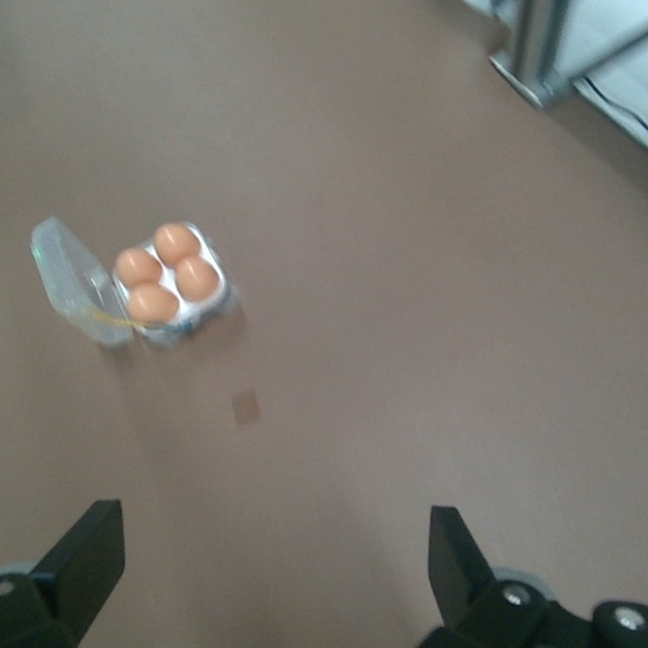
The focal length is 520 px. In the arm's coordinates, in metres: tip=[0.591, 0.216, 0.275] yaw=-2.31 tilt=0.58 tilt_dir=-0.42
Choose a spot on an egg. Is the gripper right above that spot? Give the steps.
Egg: pixel (174, 242)
Going straight down, the gripper lands at: (372, 544)
Error right in the image: about -0.165 m
Error up in the image: about 0.270 m
Image right, in the arm's axes = (cos(yaw), sin(yaw)) = (cos(-2.31), sin(-2.31)) = (-0.674, -0.739)
Image up, in the arm's axes = (-sin(yaw), cos(yaw)) = (0.739, -0.674)
Move = error right * image right + error up * image up = -0.165 * (-0.674, -0.739) + 0.270 * (0.739, -0.674) = (0.311, -0.060) m
Target = tip + move = (0.591, 0.216) + (0.311, -0.060) = (0.902, 0.156) m
Length of the move = sqrt(0.311^2 + (-0.060)^2) = 0.317 m
Lined up (within 0.02 m)? 0.317 >= 0.02, so no
